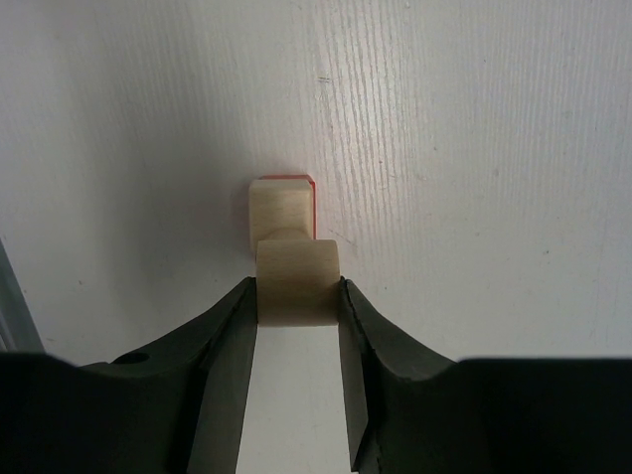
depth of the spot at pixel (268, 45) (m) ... 0.213
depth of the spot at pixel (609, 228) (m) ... 0.264
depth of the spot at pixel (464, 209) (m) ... 0.250
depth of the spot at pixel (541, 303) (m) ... 0.276
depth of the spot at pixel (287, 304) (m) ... 0.147
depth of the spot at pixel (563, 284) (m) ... 0.273
